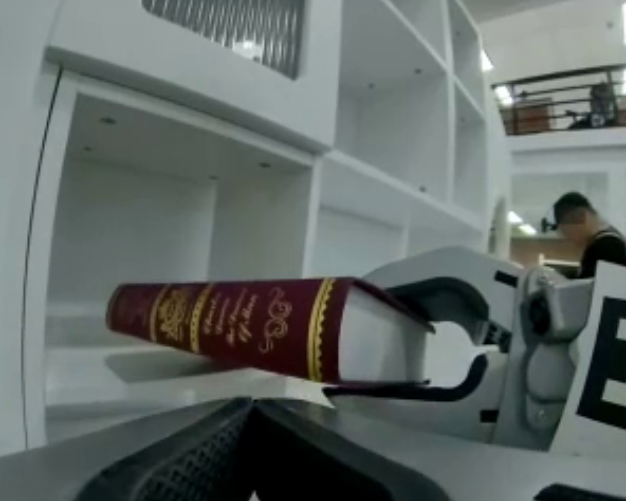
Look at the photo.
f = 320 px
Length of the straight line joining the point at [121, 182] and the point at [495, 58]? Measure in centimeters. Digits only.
536.8
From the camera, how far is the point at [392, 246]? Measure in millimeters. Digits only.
973
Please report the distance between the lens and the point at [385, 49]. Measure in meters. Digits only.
0.602
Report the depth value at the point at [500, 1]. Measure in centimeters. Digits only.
349.8
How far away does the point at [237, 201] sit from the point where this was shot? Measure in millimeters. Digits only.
461
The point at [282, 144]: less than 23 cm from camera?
No.
